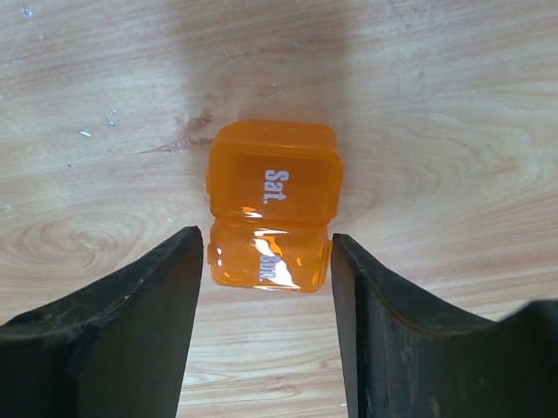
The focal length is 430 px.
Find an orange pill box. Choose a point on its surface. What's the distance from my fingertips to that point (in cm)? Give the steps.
Where the fingertips would meet: at (264, 238), depth ≈ 14.9 cm
Orange pill box: at (275, 163), depth ≈ 12.3 cm
Ahead = object depth − fingertip depth = 12.3 − 14.9 = -2.6 cm
Right of the fingertips ≈ 0.4 cm
Down from the fingertips ≈ -2.5 cm
Total distance = √(ahead² + right² + down²) = √((-2.6)² + 0.4² + (-2.5)²) = 3.6 cm
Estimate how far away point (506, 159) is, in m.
0.15
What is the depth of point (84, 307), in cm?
8.0
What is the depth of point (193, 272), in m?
0.13
